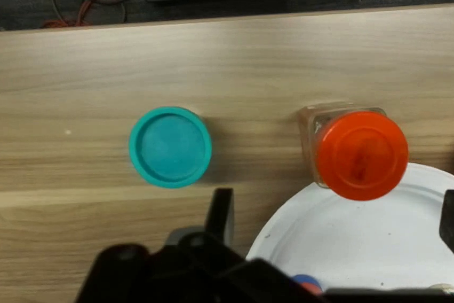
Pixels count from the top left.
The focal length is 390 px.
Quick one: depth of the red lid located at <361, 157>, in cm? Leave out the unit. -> 18.6
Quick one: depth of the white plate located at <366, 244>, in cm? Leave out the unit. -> 30.4
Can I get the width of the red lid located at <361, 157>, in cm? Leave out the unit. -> 4.3
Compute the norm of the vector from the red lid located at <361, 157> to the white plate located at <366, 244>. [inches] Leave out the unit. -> 5.6
